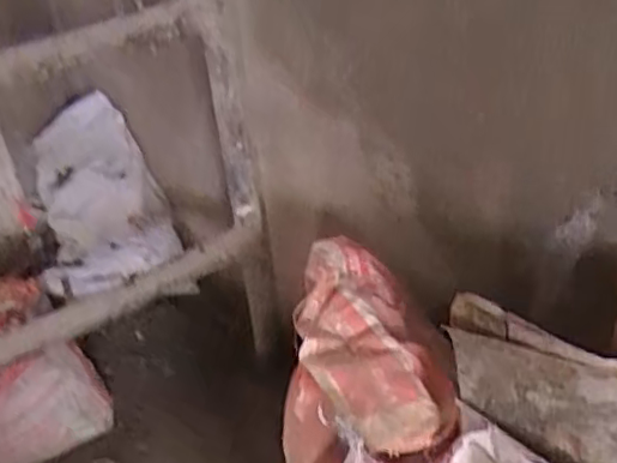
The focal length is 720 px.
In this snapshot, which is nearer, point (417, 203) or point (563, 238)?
point (563, 238)

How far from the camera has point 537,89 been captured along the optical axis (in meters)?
0.886

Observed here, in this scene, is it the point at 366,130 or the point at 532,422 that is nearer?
the point at 532,422

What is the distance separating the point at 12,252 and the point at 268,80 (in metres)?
0.877

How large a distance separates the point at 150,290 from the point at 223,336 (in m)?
0.341

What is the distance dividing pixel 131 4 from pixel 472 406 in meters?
1.035

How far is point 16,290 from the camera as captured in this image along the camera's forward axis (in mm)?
1465

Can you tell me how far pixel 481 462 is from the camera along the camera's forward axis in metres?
0.755

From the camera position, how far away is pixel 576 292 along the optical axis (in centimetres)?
93.1

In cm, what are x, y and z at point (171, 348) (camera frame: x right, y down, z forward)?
(-29.0, 24.8, 154.5)

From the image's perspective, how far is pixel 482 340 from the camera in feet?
2.313

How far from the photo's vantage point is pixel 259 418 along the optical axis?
4.251ft

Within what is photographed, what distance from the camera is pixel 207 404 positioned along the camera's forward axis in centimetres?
139.4

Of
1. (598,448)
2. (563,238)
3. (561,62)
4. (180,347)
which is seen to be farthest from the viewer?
(180,347)

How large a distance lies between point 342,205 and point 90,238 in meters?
0.636

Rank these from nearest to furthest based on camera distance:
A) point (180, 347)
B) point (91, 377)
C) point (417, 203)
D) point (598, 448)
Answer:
point (598, 448) < point (417, 203) < point (91, 377) < point (180, 347)

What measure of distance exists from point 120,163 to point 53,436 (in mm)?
591

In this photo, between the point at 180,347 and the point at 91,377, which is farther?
the point at 180,347

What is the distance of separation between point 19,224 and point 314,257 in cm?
103.0

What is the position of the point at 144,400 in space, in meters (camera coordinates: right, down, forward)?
(-0.332, 0.340, 1.472)

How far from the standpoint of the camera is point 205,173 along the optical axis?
1.446m

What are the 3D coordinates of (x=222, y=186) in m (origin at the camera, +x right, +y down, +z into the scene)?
(-0.168, -0.088, 1.415)

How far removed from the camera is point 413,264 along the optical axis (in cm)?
117.2
